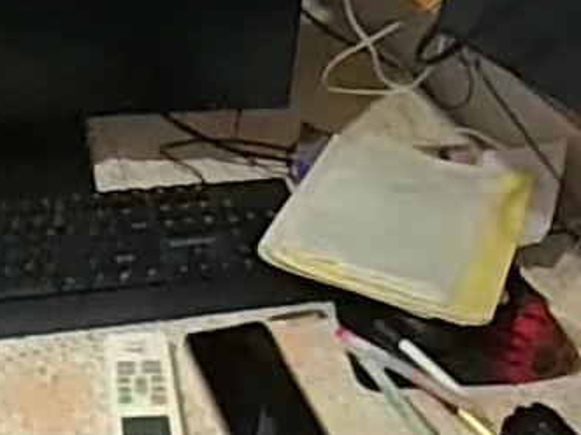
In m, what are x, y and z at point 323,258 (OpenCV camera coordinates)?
(0.028, 0.035, 0.900)

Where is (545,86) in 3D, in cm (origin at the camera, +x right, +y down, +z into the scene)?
(15.3, -8.0, 65.3)

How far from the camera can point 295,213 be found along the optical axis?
978mm

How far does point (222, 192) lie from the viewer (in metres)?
1.03

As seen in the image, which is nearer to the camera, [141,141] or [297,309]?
[297,309]

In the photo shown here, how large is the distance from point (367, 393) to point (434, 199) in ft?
0.80

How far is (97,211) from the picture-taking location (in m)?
0.96

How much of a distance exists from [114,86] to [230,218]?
17.7cm

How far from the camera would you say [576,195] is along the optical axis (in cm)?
106.5

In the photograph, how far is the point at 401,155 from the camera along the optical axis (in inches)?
43.79

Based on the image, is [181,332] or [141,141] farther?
[141,141]

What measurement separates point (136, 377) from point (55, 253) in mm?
152

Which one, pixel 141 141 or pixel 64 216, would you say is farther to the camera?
pixel 141 141

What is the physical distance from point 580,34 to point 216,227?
0.44 m

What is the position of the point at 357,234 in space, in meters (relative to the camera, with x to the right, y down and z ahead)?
(0.060, 0.015, 0.975)

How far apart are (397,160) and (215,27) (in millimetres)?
245

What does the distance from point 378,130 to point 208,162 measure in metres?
0.21

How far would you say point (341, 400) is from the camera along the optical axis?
2.882 ft

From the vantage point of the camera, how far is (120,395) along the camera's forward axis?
0.83m

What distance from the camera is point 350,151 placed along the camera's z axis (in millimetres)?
1103

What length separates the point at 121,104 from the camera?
3.355ft
